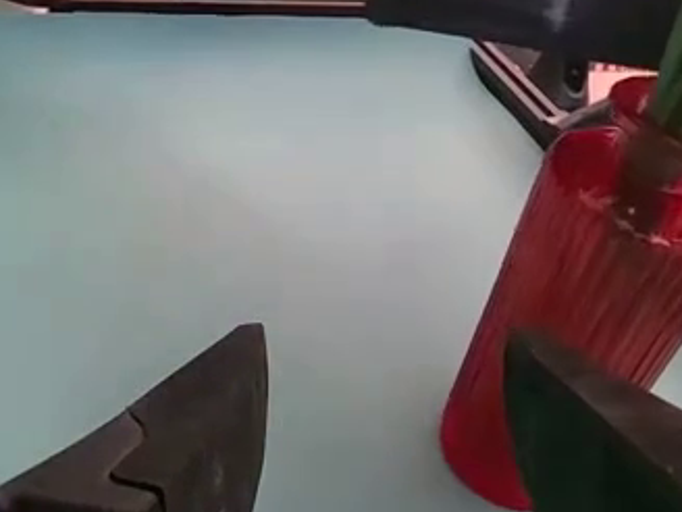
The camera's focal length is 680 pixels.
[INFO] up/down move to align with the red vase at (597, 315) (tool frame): Down: 24 millimeters
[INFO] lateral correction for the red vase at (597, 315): Right: 59 millimeters
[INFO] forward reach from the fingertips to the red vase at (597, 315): 62 millimeters
